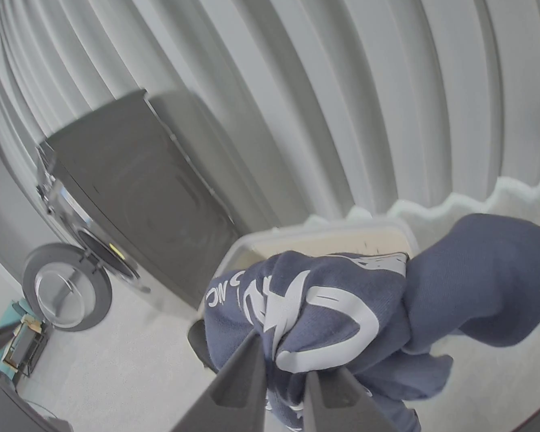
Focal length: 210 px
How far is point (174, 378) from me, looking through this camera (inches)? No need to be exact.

Around 27 inches.

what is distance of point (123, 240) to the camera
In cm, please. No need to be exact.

Around 53 centimetres.

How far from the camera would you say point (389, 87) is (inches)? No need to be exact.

Around 19 inches.

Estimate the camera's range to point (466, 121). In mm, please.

Around 417 millimetres.

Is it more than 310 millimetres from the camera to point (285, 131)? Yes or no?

Yes.

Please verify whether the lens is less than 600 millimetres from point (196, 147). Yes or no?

No.

